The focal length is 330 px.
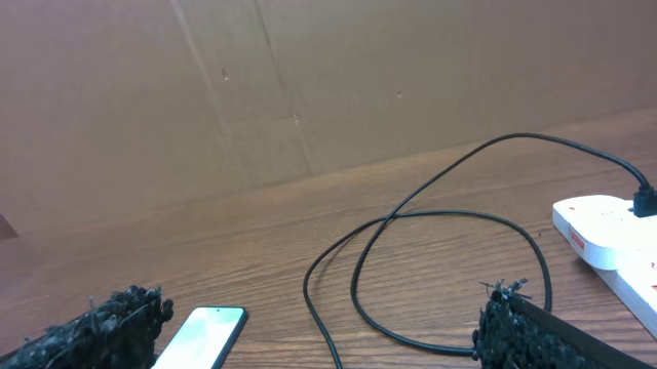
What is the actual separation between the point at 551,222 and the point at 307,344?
0.947 ft

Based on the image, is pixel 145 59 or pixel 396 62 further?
pixel 145 59

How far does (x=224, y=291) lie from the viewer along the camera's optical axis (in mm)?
417

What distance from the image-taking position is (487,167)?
498mm

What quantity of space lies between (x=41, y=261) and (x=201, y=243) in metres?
0.397

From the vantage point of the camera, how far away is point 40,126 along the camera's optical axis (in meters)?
0.713

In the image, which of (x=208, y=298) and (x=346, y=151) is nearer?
(x=208, y=298)

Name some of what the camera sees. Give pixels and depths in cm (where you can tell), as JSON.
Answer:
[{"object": "strip", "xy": [606, 231], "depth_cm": 25.7}, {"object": "cable", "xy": [411, 215]}, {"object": "phone", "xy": [205, 333], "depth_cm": 34.9}]

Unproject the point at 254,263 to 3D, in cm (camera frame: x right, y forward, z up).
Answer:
(-9.6, 45.0, -11.0)

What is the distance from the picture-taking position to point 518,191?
0.426 meters

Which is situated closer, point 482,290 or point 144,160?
point 482,290

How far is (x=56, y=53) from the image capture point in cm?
63.3

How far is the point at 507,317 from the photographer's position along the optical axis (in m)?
0.084

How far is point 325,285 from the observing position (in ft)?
1.227

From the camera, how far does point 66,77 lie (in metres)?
0.652

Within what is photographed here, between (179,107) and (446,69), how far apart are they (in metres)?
0.495

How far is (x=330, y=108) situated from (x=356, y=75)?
0.244ft

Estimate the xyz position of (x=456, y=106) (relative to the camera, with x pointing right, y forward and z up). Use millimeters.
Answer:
(224, 568, 132)
